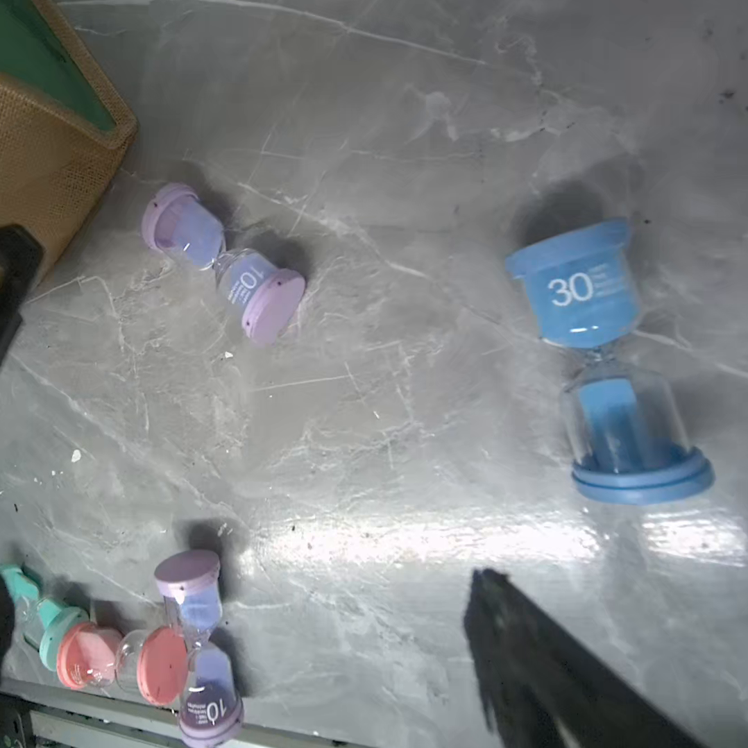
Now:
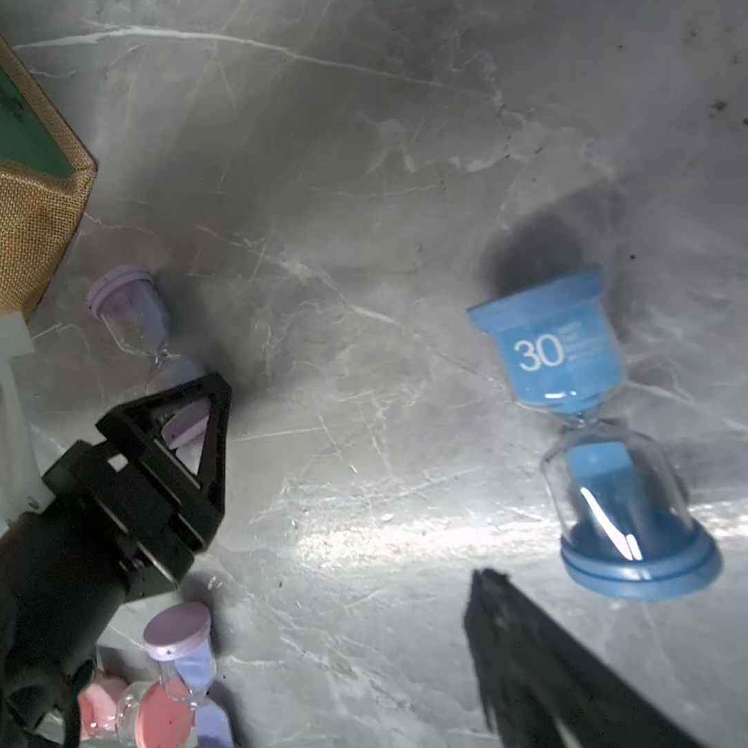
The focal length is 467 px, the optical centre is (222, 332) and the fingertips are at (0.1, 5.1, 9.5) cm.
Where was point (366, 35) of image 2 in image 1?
[420, 15]
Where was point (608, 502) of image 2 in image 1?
[614, 426]
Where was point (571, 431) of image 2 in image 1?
[585, 370]
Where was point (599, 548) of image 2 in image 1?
[606, 465]
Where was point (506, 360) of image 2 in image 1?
[537, 301]
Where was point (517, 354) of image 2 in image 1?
[550, 291]
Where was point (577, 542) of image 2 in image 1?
[587, 463]
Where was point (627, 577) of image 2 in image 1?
[630, 485]
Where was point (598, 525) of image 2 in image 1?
[606, 445]
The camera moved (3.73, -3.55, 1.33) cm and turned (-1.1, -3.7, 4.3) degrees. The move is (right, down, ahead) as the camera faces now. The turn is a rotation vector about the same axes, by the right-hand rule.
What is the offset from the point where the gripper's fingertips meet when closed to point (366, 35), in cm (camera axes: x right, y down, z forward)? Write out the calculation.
Match in image 1: (420, 15)
Lens distortion: small
Corrected for the turn = (420, 15) rotated by (1.1, 3.7, -4.3) degrees = (434, -24)
Shift in x = 434 − 366 = 68 px
Pixels from centre = 434 − 222 = 212 px
Depth = (focal length × move right − pixels from centre × move ahead) ÷ shift = (467 × 3.73 − 212 × 1.33) ÷ 68 = (1741.91 − 281.96) ÷ 68 = 1459.95 ÷ 68 = 21.5 cm
Right of the camera ≈ 6.6 cm
Down from the camera ≈ -12.8 cm
From the fingertips = (right, down, depth) − fingertips = (6.6, -12.8, 21.5) − (0.1, 5.1, 9.5) = (6.5, -17.9, 12.0) cm
Would closing now pinch that exact spot? no
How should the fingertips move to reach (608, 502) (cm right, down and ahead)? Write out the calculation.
Match in image 1: (614, 426)
Lens distortion: small
Corrected for the turn = (614, 426) rotated by (1.1, 3.7, -4.3) degrees = (673, 390)
Shift in y = 390 − 502 = -112 px
Pixels from centre = 390 − 332 = 58 px
Depth = (focal length × move down − pixels from centre × move ahead) ÷ shift = (467 × (-3.55) − 58 × 1.33) ÷ (-112) = (-1657.85 − 77.14) ÷ (-112) = -1734.99 ÷ (-112) = 15.5 cm
Right of the camera ≈ 12.8 cm
Down from the camera ≈ 5.3 cm
From the fingertips = (right, down, depth) − fingertips = (12.8, 5.3, 15.5) − (0.1, 5.1, 9.5) = (12.7, 0.2, 6.0) cm
Would closing now pinch that exact spot? no
